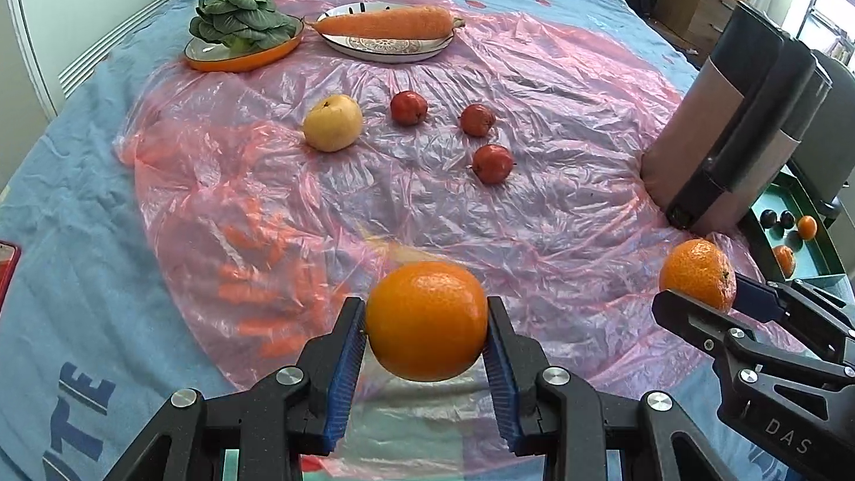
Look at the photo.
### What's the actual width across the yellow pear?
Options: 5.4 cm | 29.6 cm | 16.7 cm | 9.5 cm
5.4 cm

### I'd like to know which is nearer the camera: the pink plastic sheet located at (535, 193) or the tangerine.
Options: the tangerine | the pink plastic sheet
the tangerine

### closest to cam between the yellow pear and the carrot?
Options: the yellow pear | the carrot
the yellow pear

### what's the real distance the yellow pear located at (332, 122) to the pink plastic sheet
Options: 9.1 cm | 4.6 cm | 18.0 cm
18.0 cm

